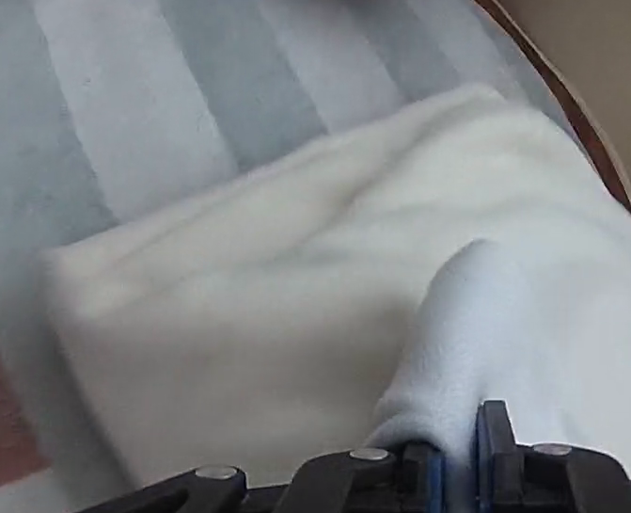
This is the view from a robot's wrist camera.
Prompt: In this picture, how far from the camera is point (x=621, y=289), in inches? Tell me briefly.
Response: The camera sees point (x=621, y=289) at a depth of 10.8 in.

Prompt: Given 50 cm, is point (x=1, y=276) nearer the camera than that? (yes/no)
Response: yes

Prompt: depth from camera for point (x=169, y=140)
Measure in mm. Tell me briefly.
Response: The range from the camera to point (x=169, y=140) is 300 mm.

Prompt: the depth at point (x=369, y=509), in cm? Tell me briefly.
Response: Point (x=369, y=509) has a depth from the camera of 9.3 cm.

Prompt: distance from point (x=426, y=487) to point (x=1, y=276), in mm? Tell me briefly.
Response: From point (x=426, y=487) to point (x=1, y=276) it is 186 mm.

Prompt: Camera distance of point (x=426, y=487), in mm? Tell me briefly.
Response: Point (x=426, y=487) sits 100 mm from the camera.

